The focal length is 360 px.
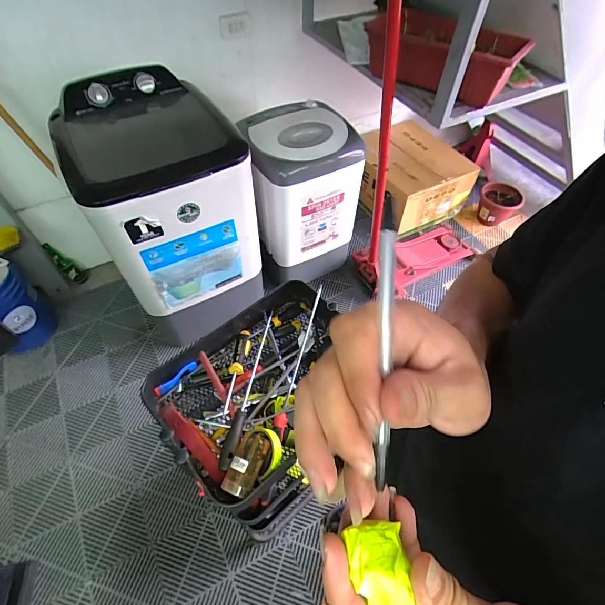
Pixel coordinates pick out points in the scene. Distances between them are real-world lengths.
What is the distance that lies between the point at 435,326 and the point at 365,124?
6.845 ft

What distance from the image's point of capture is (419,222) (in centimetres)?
190.5

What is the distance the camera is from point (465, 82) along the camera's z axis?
959 millimetres

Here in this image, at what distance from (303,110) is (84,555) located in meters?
1.696

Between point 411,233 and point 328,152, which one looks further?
point 411,233

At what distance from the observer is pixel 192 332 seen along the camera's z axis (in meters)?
1.579

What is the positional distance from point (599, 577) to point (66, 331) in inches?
77.17

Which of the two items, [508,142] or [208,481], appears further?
[508,142]

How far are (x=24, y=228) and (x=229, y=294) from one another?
3.120 feet

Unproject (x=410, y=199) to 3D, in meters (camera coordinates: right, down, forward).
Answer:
(0.532, -0.509, 1.780)

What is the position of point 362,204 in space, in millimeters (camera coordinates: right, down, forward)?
(330, -535, 1982)

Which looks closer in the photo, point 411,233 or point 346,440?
point 346,440

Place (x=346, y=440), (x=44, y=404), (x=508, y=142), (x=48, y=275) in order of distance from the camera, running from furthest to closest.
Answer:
(x=508, y=142) → (x=48, y=275) → (x=44, y=404) → (x=346, y=440)

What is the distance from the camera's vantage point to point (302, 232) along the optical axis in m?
1.486

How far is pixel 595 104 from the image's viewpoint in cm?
126.1

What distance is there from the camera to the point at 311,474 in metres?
0.163

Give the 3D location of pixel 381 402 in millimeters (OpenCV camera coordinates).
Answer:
(35, 44, 159)

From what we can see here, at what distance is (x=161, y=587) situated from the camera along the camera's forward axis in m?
1.117

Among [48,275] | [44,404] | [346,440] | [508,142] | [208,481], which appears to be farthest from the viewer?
[508,142]

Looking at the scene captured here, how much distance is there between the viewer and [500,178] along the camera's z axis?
6.929 ft

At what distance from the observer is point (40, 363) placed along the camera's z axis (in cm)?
153.3

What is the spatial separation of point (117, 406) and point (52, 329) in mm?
546

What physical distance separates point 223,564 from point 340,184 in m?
1.362
